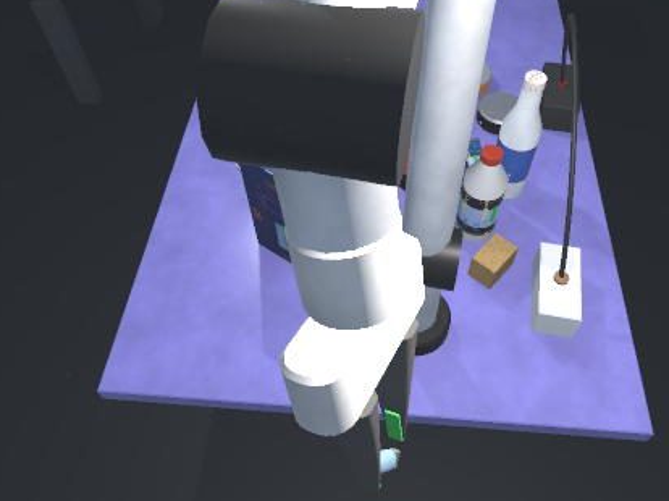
Relative to the camera, is the can at (495, 110) farther off than the box at (492, 261)?
Answer:
yep
Camera-to-point (176, 126) range? Roughly is fine.
Answer:
242 cm
Camera-to-bottle at (482, 194) range? Roughly is fine.
Answer:
86 cm
